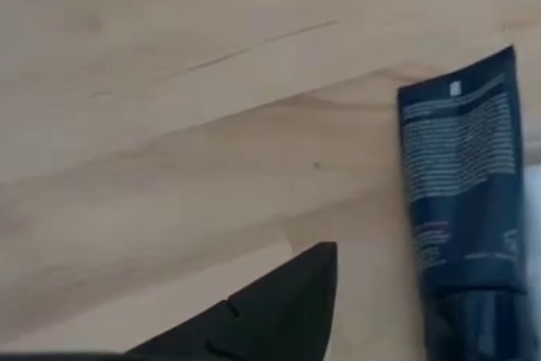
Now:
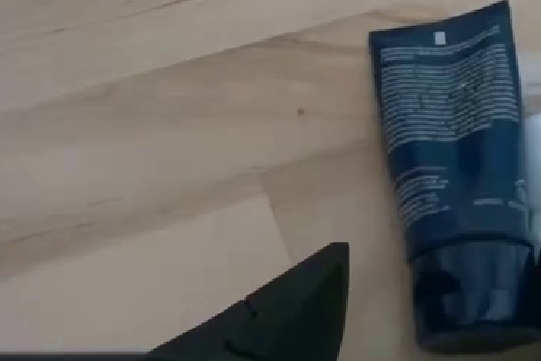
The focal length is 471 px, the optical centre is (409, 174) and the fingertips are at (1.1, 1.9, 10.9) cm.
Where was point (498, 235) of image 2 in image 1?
[498, 283]
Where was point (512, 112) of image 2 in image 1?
[510, 164]
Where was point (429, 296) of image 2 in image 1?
[440, 335]
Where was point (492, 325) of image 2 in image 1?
out of view
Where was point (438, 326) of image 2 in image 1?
out of view
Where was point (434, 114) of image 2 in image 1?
[446, 167]
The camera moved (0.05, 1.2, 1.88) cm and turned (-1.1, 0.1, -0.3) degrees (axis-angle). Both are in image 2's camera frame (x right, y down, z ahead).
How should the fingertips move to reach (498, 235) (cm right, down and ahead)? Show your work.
Same point in image 1: (498, 283)
Lens distortion: small
Without the rotation = (498, 283) rotated by (1.1, -0.1, 0.3) degrees = (496, 274)
Parallax in y = 274 - 235 = 39 px
Pixels from centre = 274 - 174 = 100 px
Depth = (focal length * move down - pixels from centre * move ahead) / parallax = (471 * 1.2 - 100 * 1.88) / 39 = (565.2 - 188) / 39 = 377.2 / 39 = 9.7 cm
Right of the camera = (x - centre x) * depth / focal length = (498 - 409) * 9.7 / 471 = 1.8 cm
Down from the camera = (y - centre y) * depth / focal length = (235 - 174) * 9.7 / 471 = 1.3 cm
From the fingertips = (right, down, depth) - fingertips = (1.8, 1.3, 9.7) - (1.1, 1.9, 10.9) = (0.7, -0.6, -1.2) cm
Would the fingertips close on that exact spot? yes
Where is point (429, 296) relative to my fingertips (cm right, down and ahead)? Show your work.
Same point in image 1: (440, 335)
Lens distortion: small
Without the rotation = (440, 335) rotated by (1.1, -0.1, 0.3) degrees = (438, 325)
Parallax in y = 325 - 296 = 29 px
Pixels from centre = 325 - 174 = 151 px
Depth = (focal length * move down - pixels from centre * move ahead) / parallax = (471 * 1.2 - 151 * 1.88) / 29 = (565.2 - 283.88) / 29 = 281.32 / 29 = 9.7 cm
Right of the camera = (x - centre x) * depth / focal length = (429 - 409) * 9.7 / 471 = 0.4 cm
Down from the camera = (y - centre y) * depth / focal length = (296 - 174) * 9.7 / 471 = 2.5 cm
From the fingertips = (right, down, depth) - fingertips = (0.4, 2.5, 9.7) - (1.1, 1.9, 10.9) = (-0.7, 0.6, -1.2) cm
Would the fingertips close on that exact spot? yes
